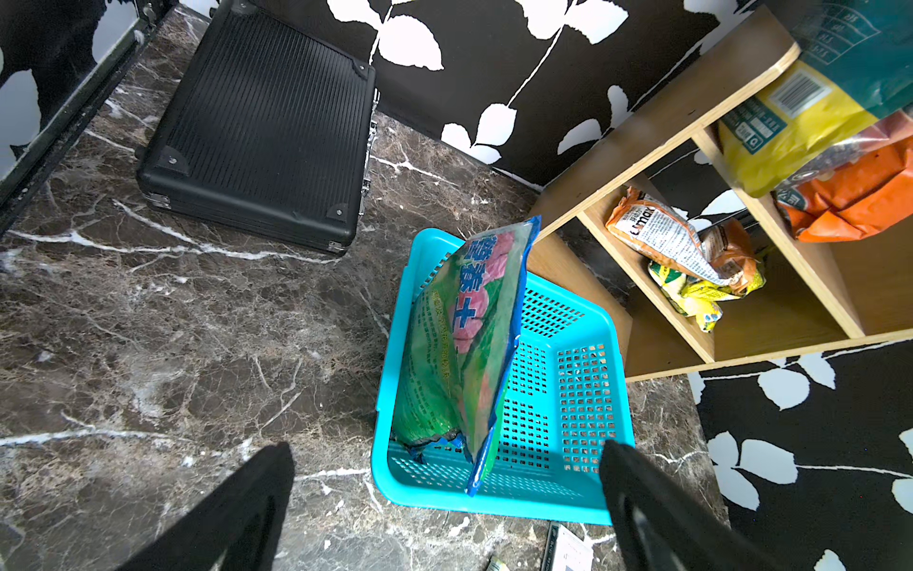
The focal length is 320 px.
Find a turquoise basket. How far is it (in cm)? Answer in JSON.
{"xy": [566, 397], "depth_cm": 50.4}
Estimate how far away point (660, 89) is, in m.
0.529
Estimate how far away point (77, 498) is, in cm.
23.9
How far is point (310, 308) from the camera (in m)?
0.375
